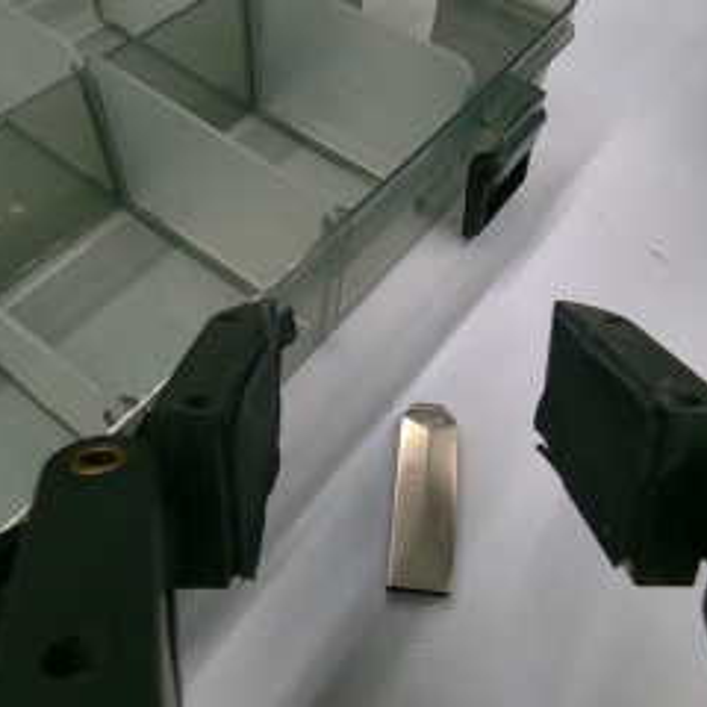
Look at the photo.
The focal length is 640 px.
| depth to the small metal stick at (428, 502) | 0.124m. |
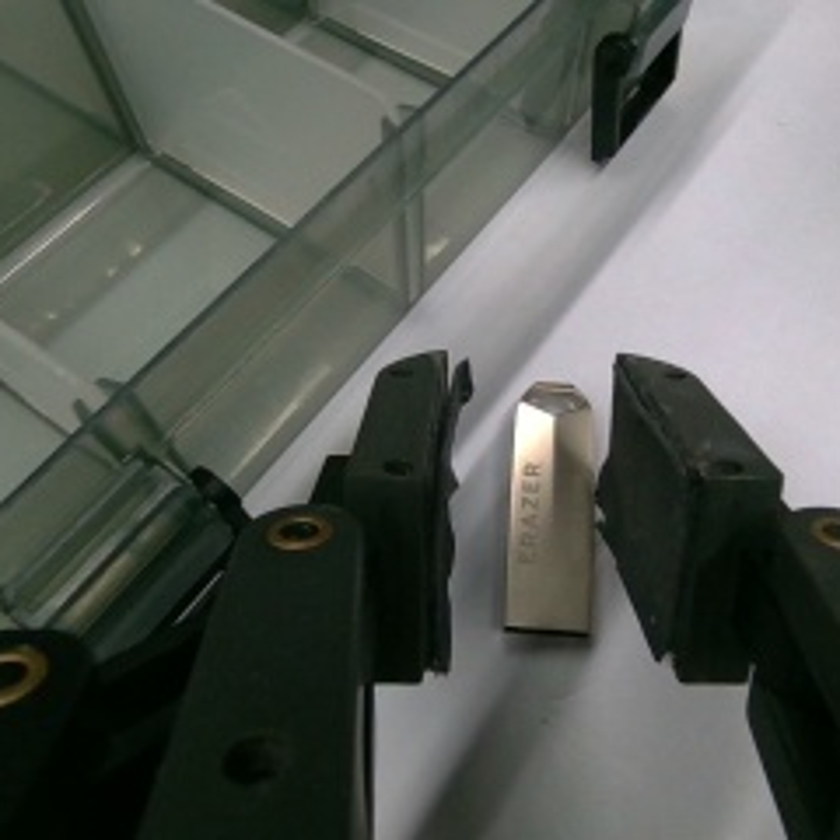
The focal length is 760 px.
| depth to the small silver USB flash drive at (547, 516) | 0.109m. |
